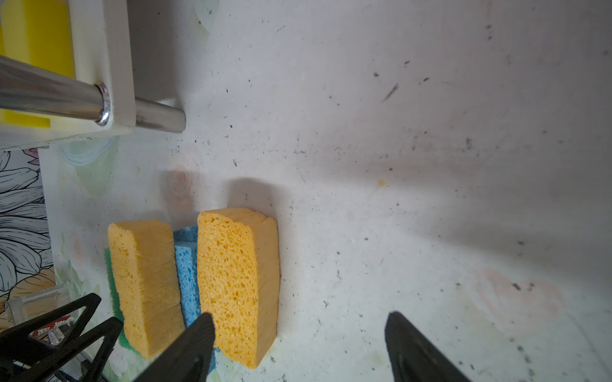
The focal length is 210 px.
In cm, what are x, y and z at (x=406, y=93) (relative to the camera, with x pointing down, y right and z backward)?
(-5.9, 6.1, -12.4)

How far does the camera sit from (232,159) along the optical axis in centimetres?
19.6

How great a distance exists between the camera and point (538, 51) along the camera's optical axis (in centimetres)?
9.7

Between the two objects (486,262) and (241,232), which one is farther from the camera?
(241,232)

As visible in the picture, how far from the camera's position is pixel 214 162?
20.8 cm

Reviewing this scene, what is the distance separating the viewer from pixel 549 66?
9.6cm

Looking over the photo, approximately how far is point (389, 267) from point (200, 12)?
25.8 centimetres

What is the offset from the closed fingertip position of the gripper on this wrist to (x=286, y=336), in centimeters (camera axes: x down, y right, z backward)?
(6.0, -1.1, -9.3)

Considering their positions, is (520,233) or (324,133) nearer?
(520,233)

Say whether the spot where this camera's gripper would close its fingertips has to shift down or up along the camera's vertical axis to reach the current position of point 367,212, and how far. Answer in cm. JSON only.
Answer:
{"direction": "up", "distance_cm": 4.4}

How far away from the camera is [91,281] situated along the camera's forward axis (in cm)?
41.3

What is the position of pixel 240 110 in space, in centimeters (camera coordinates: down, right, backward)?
(-7.4, -5.2, -18.5)

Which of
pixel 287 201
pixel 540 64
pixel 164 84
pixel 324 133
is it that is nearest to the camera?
pixel 540 64

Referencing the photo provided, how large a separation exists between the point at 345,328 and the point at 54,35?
0.321 m

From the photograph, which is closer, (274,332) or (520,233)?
(520,233)

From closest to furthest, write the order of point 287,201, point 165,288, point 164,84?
point 287,201 → point 165,288 → point 164,84

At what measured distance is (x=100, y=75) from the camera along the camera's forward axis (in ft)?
0.539

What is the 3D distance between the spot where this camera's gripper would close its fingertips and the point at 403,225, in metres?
0.084

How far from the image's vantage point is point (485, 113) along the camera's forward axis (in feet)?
0.355

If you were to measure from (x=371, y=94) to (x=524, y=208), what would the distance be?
0.319 ft

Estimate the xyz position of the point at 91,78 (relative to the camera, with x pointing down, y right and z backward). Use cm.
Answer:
(-9.4, -16.8, -17.2)

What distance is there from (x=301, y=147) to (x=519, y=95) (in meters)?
0.120

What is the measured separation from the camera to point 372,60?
13.1 cm

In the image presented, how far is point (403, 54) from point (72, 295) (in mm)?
727

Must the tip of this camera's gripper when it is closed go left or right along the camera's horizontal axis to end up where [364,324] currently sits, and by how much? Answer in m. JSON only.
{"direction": "right", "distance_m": 0.047}

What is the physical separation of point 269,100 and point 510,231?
17.0cm

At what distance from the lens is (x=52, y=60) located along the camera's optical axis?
177 mm
